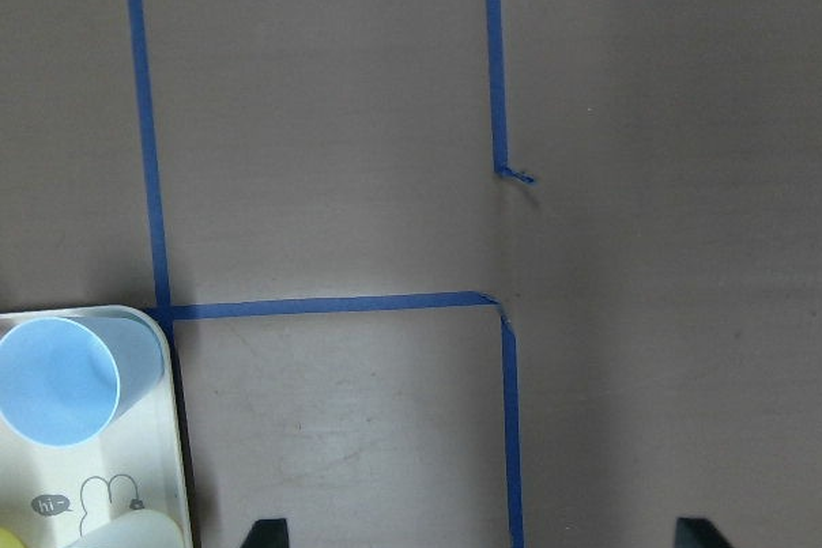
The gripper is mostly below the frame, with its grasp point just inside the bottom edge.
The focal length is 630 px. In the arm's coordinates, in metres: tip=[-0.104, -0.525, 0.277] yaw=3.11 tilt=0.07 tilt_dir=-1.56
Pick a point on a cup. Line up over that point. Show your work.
Cup: pixel (74, 373)
Where the gripper would land: (461, 366)
Error right in the image ≈ -0.265 m
Error up in the image ≈ 0.003 m
Image right, in the arm's axes = (cos(yaw), sin(yaw)) = (cos(3.11), sin(3.11)) = (-1.000, 0.032)
Image up, in the arm's axes = (-sin(yaw), cos(yaw)) = (-0.032, -1.000)
Move = error right × image right + error up × image up = -0.265 × (-1.000, 0.032) + 0.003 × (-0.032, -1.000) = (0.265, -0.011) m
Target = tip + move = (-0.104, -0.525) + (0.265, -0.011) = (0.161, -0.536) m
Distance to move = √(0.265² + (-0.011)²) = 0.265 m
Lined up to begin with (within 0.02 m)? 0.265 ≥ 0.02, so no
